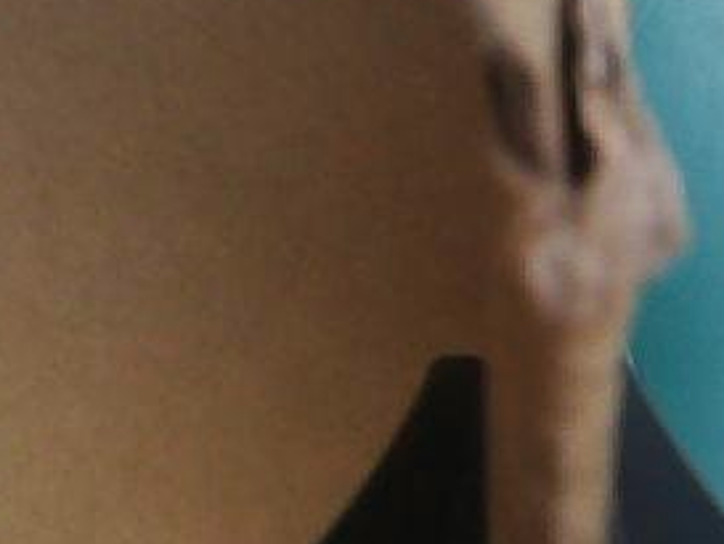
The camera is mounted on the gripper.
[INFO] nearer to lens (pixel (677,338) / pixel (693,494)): pixel (693,494)
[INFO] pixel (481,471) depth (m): 0.099
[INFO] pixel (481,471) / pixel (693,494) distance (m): 0.016
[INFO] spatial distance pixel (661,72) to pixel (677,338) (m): 0.044
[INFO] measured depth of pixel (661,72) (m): 0.208
